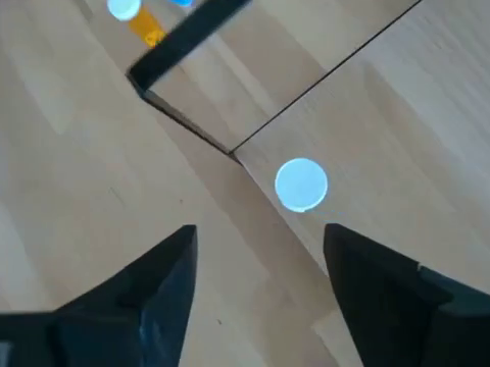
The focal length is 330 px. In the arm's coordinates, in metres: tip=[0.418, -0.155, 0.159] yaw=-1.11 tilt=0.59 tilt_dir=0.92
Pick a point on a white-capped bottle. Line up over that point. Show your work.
White-capped bottle: pixel (301, 185)
Going straight down, the gripper lands at: (298, 239)
Gap right in the picture: about 0.007 m
Gap up in the picture: about 0.026 m
Picture right, in the arm's axes = (cos(yaw), sin(yaw)) = (cos(-1.11), sin(-1.11)) = (0.445, -0.896)
Picture up, in the arm's axes = (-sin(yaw), cos(yaw)) = (0.896, 0.445)
Move = gap right * picture right + gap up * picture up = 0.007 * (0.445, -0.896) + 0.026 * (0.896, 0.445) = (0.026, 0.005) m
Target = tip + move = (0.418, -0.155) + (0.026, 0.005) = (0.444, -0.150) m
Length of the move = sqrt(0.026^2 + 0.005^2) = 0.026 m
Lined up before moving (within 0.02 m)? 0.026 >= 0.02, so no
